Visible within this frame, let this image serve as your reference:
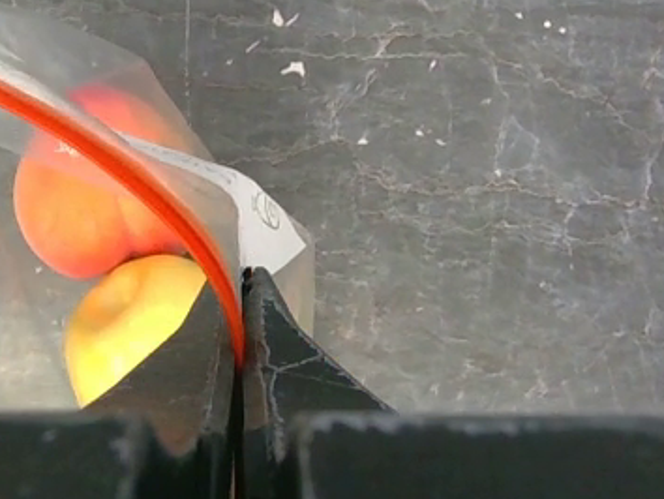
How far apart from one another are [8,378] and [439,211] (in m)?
0.220

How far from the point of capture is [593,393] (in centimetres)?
35.8

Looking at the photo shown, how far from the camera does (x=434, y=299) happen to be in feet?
1.149

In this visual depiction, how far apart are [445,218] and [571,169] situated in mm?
62

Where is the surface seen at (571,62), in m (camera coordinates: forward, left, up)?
(0.346, -0.110, 0.087)

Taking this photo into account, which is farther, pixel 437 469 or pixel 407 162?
pixel 407 162

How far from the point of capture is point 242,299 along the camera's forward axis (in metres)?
0.127

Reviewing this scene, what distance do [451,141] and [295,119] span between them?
0.073m

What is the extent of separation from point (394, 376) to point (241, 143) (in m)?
0.130

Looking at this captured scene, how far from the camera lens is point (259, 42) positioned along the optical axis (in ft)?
1.103

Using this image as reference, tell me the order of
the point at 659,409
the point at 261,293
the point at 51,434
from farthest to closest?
the point at 659,409, the point at 261,293, the point at 51,434

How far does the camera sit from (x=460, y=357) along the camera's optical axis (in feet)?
1.158

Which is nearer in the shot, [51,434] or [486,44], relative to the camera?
[51,434]

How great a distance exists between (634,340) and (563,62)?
132mm

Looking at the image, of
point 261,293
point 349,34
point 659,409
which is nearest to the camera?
point 261,293

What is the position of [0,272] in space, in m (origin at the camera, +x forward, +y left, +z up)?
(0.337, 0.158, -0.012)

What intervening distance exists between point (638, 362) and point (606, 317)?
25mm

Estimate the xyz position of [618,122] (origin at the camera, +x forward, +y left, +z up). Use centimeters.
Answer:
(34.9, -13.1, 5.9)

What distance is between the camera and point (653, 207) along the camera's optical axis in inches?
13.90

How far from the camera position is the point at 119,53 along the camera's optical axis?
13.07 inches

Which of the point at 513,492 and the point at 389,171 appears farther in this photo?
the point at 389,171

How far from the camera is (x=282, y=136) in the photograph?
1.116 ft

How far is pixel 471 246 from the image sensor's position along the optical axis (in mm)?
349
